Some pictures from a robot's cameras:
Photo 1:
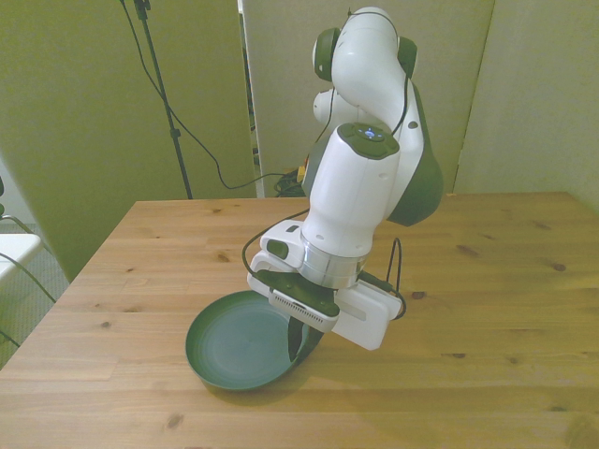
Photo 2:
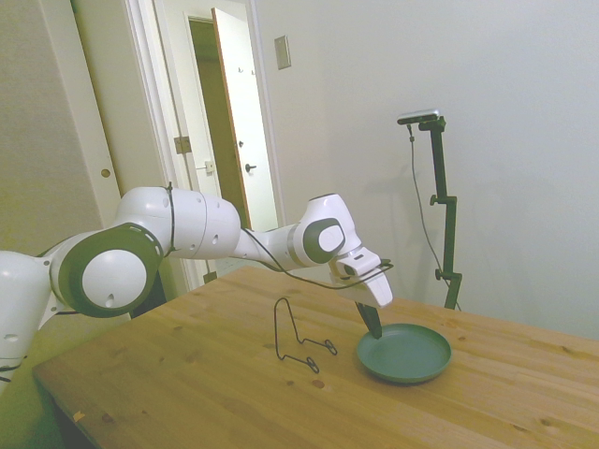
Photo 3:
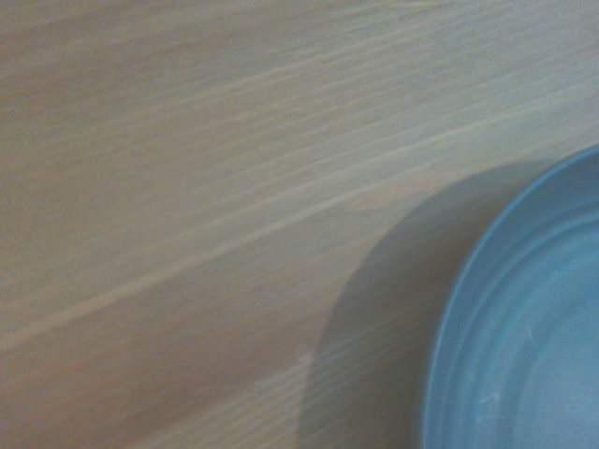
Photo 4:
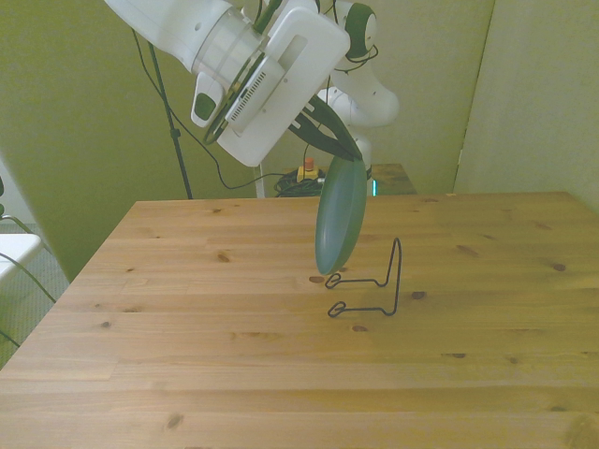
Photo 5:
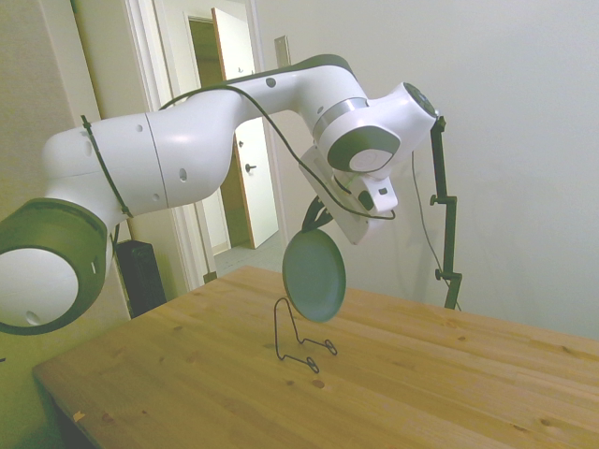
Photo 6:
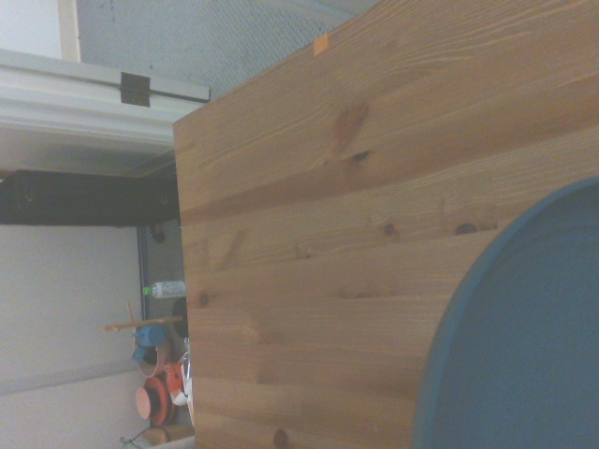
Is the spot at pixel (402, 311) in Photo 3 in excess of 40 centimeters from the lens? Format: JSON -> {"estimate": false}
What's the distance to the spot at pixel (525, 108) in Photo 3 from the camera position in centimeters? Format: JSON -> {"estimate_cm": 18.9}
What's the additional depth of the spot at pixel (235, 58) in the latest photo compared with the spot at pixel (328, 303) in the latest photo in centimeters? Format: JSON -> {"estimate_cm": 146.1}
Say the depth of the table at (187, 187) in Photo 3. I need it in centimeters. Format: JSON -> {"estimate_cm": 15.6}
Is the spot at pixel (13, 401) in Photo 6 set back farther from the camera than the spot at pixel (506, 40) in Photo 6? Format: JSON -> {"estimate": true}
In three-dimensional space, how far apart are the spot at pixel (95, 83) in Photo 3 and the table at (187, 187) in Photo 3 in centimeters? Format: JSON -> {"estimate_cm": 3.8}
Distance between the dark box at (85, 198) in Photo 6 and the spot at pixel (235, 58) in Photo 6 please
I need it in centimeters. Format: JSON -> {"estimate_cm": 72.1}
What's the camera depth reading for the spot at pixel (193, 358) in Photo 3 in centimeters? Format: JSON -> {"estimate_cm": 14.6}
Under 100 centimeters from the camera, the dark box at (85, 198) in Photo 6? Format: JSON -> {"estimate": false}
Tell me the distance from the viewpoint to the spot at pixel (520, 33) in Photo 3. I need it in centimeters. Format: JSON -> {"estimate_cm": 19.7}
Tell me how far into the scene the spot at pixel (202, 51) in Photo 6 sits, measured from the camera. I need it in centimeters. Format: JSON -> {"estimate_cm": 220.3}
